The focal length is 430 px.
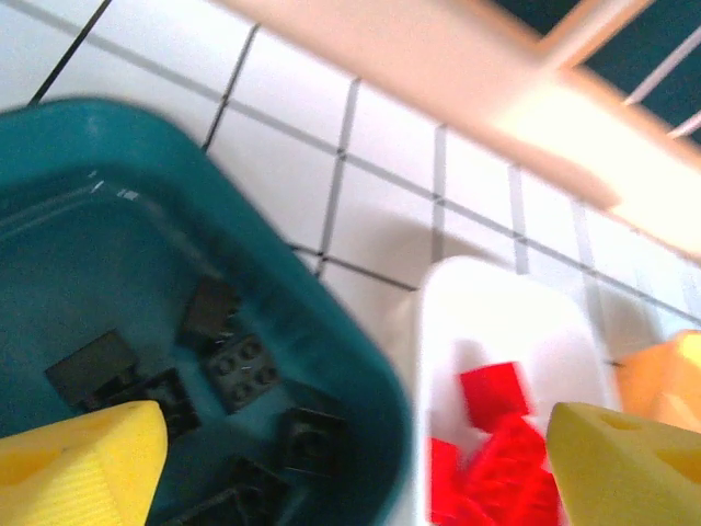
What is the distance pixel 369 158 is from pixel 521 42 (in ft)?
0.54

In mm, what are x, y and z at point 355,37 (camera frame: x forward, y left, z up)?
(383, -6, 202)

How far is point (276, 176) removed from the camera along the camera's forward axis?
0.32m

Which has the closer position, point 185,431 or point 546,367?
point 185,431

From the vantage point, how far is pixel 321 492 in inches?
9.18

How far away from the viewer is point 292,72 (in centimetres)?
37.4

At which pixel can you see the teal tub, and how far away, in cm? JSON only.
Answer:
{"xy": [319, 330], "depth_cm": 23.6}

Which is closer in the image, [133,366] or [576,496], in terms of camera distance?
[576,496]

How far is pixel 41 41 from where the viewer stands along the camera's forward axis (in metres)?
0.28

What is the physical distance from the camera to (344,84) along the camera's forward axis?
1.308 feet

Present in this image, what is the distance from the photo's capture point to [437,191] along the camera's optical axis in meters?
0.40

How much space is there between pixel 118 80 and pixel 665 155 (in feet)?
1.70

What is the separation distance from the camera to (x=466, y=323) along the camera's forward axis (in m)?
0.34

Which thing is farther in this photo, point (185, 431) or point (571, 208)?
point (571, 208)

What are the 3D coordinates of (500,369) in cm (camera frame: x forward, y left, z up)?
(29.9, -10.5, -7.2)

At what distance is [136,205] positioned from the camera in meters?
0.26

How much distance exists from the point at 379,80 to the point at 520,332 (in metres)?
0.27

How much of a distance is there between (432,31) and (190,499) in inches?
15.17
